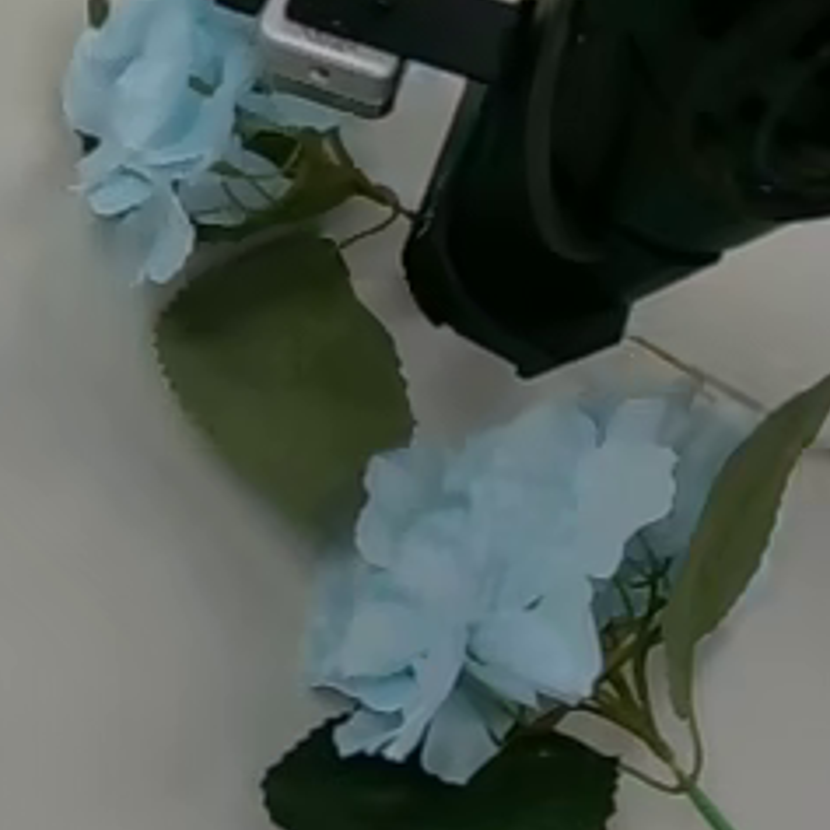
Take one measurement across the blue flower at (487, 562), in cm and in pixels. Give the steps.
Actual size ≈ 10.1 cm
Endpoints: (402, 758), (558, 402)
Size in pixels = √((558 − 402)² + (758 − 402)²) = 389 px
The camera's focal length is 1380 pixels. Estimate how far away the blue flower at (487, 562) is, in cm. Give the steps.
Depth = focal length × actual size / size in pixels = 1380 × 10.1 / 389 = 35.8 cm
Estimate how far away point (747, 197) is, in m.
0.318
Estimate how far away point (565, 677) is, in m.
0.336
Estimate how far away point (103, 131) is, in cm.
42.7
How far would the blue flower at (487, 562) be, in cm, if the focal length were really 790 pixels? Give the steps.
Depth = focal length × actual size / size in pixels = 790 × 10.1 / 389 = 20.5 cm
